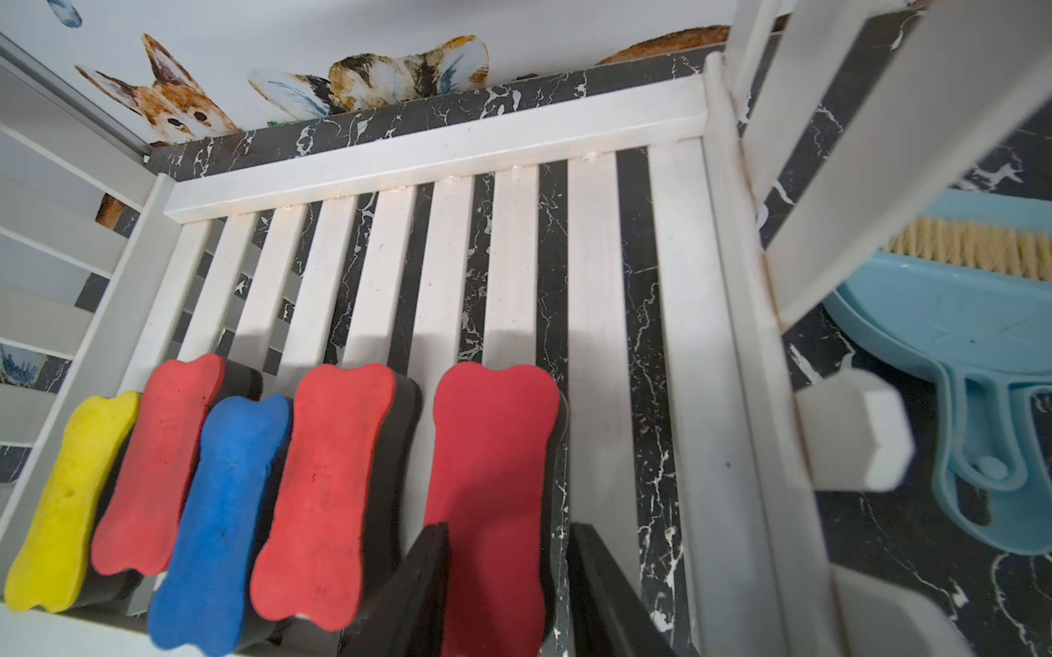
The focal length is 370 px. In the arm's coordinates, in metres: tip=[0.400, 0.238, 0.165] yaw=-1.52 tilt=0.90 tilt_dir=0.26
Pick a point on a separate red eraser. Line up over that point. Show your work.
Separate red eraser: at (133, 541)
Where the gripper would land: (512, 542)
Offset right in the image: about -0.129 m
Offset up in the image: about -0.003 m
Image right, in the arm's axes = (cos(yaw), sin(yaw)) = (cos(-1.52), sin(-1.52)) = (0.051, -0.999)
Image up, in the arm's axes = (-sin(yaw), cos(yaw)) = (0.999, 0.051)
Move = offset right * image right + offset up * image up = -0.129 * (0.051, -0.999) + (-0.003) * (0.999, 0.051) = (-0.010, 0.129) m
Target = tip + move = (0.400, 0.238) + (-0.010, 0.129) = (0.390, 0.367) m
Length of the move = sqrt((-0.010)^2 + 0.129^2) = 0.129 m
Lined up already (within 0.02 m)? 0.129 >= 0.02, so no
